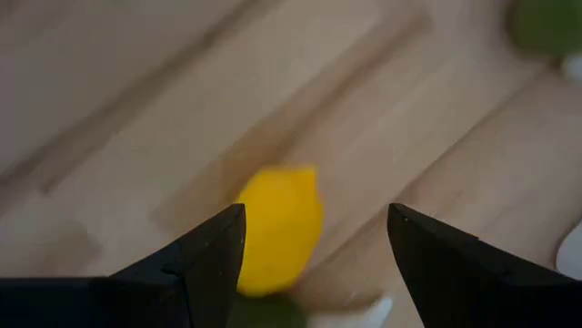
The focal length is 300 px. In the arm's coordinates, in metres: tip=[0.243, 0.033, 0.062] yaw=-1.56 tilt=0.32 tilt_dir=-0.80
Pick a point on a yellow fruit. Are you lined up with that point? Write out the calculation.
Yellow fruit: at (279, 199)
Where the gripper would land: (293, 193)
Offset right in the image ≈ -0.007 m
Offset up in the image ≈ -0.003 m
Image right, in the arm's axes = (cos(yaw), sin(yaw)) = (cos(-1.56), sin(-1.56)) = (0.011, -1.000)
Image up, in the arm's axes = (-sin(yaw), cos(yaw)) = (1.000, 0.011)
Move = offset right · image right + offset up · image up = -0.007 · (0.011, -1.000) + (-0.003) · (1.000, 0.011) = (-0.003, 0.007) m
Goal = tip + move = (0.243, 0.033) + (-0.003, 0.007) = (0.240, 0.040) m
Distance to move = √((-0.003)² + 0.007²) = 0.008 m
Lined up (within 0.02 m)? 0.008 < 0.02, so yes
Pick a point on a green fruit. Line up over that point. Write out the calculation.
Green fruit: at (544, 19)
Where the gripper would land: (293, 193)
Offset right in the image ≈ 0.149 m
Offset up in the image ≈ 0.094 m
Image right, in the arm's axes = (cos(yaw), sin(yaw)) = (cos(-1.56), sin(-1.56)) = (0.011, -1.000)
Image up, in the arm's axes = (-sin(yaw), cos(yaw)) = (1.000, 0.011)
Move = offset right · image right + offset up · image up = 0.149 · (0.011, -1.000) + 0.094 · (1.000, 0.011) = (0.096, -0.148) m
Goal = tip + move = (0.243, 0.033) + (0.096, -0.148) = (0.339, -0.115) m
Distance to move = √(0.096² + (-0.148)²) = 0.176 m
Lined up already (within 0.02 m)? 0.176 ≥ 0.02, so no
